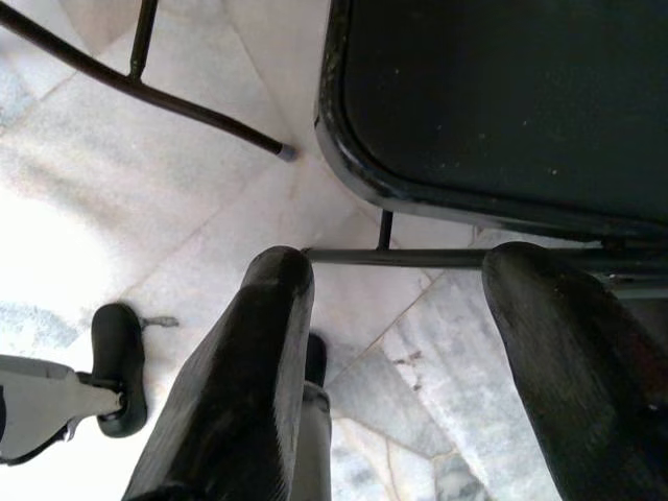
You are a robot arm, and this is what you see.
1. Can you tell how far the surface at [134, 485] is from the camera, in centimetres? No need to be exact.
5 cm
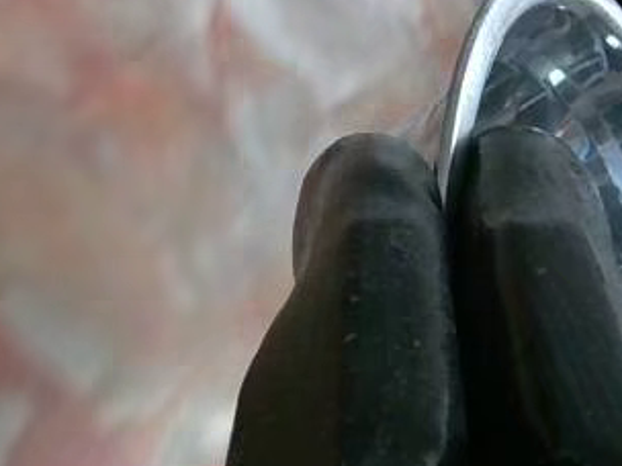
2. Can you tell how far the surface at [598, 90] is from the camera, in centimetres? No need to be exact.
17 cm
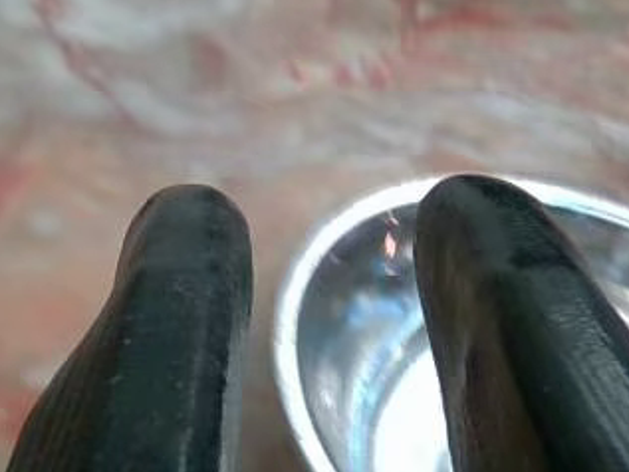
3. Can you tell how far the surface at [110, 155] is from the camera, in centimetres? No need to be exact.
31 cm
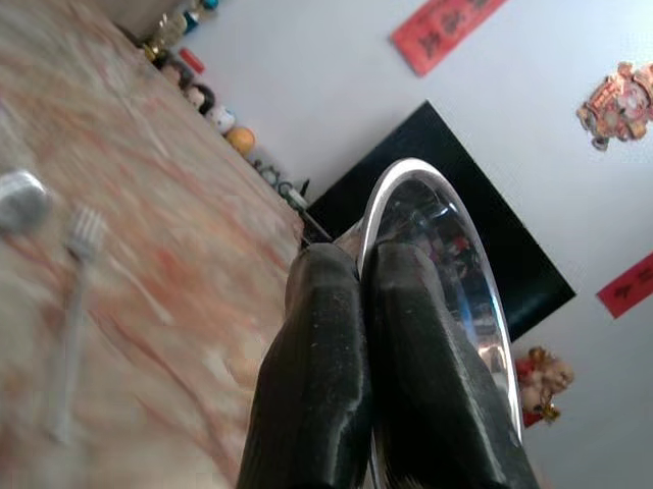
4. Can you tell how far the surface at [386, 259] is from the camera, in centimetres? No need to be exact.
9 cm
